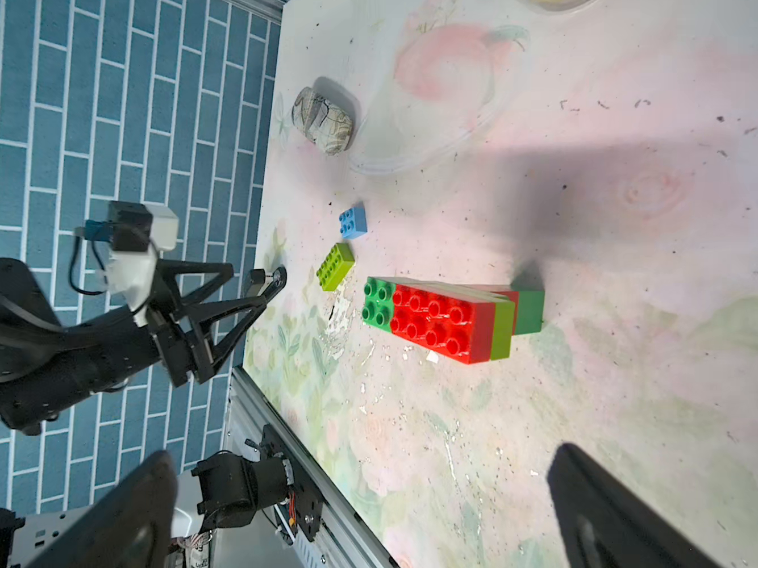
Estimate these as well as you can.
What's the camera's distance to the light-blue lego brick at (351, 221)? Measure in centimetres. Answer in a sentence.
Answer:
The z-distance from the camera to the light-blue lego brick at (351, 221) is 50.6 cm.
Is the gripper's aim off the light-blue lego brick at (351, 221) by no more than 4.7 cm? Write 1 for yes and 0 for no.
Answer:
0
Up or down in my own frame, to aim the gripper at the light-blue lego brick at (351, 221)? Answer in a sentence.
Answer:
To aim directly at the light-blue lego brick at (351, 221), the end effector must shift, in its own frame, down.
